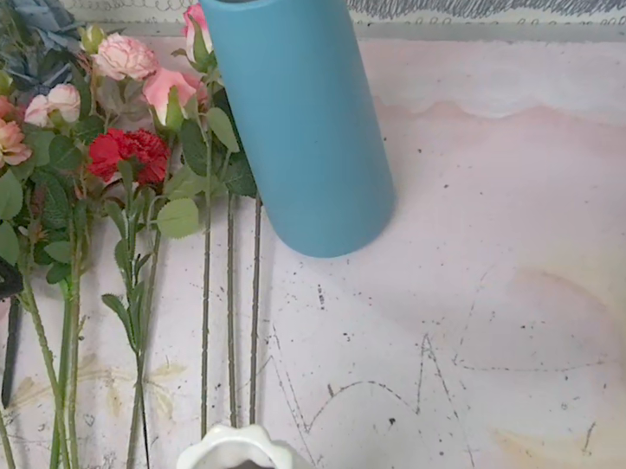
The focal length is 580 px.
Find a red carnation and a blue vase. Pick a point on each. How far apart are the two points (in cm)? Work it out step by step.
Red carnation: at (134, 145), depth ≈ 49.4 cm
Blue vase: at (284, 41), depth ≈ 29.8 cm
Difference across the image ≈ 11.4 cm
Depth difference = 49.4 - 29.8 = 19.6 cm
Distance = √(difference across the image² + depth difference²) = √(11.4² + 19.6²) = 22.7 cm
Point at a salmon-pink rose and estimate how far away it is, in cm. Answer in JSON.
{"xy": [169, 87], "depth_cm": 53.1}
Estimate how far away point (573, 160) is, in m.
0.425
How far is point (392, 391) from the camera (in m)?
0.382
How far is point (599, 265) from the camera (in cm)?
38.2
